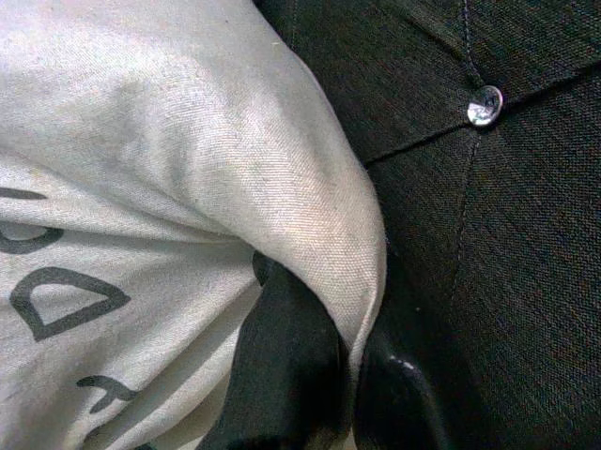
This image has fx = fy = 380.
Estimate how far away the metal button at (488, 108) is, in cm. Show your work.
Physical size ≈ 1.3 cm
Endpoints: (473, 97), (498, 116)
Apparent size = √((498 - 473)² + (116 - 97)²) = 31 px
Depth = focal length · physical size / apparent size = 380 · 1.3 / 31 = 15.9 cm
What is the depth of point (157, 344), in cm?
10.0
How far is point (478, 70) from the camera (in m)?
0.157
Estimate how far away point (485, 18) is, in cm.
15.0
